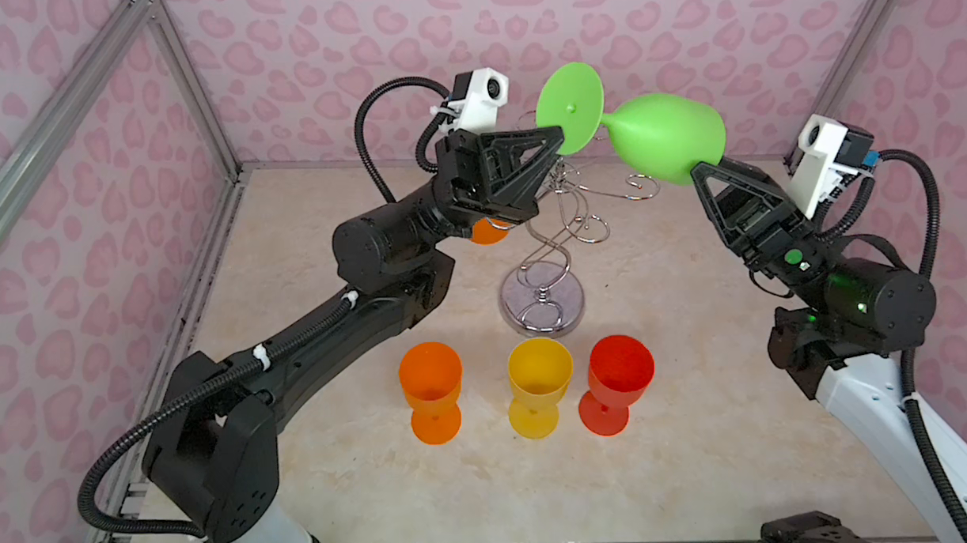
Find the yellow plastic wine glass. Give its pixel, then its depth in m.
(540, 374), 0.830 m
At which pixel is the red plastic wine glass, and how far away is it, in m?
(621, 367), 0.791 m
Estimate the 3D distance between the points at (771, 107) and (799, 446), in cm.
63.7
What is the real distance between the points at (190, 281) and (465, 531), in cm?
67.5
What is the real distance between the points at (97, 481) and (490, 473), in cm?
55.2
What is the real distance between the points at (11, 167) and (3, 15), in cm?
18.5
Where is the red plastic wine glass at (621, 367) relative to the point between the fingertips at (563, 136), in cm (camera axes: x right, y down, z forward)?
11.8, 27.0, 30.3
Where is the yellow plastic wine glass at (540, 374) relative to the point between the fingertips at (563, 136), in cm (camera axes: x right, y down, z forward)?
1.3, 29.0, 34.1
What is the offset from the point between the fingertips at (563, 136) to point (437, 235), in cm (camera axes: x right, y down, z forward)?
-11.0, 8.5, 7.8
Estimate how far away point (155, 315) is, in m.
1.014
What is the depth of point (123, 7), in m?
0.902
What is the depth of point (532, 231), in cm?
85.4
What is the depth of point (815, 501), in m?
0.818
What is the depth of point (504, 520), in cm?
80.7
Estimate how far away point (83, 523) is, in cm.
41.2
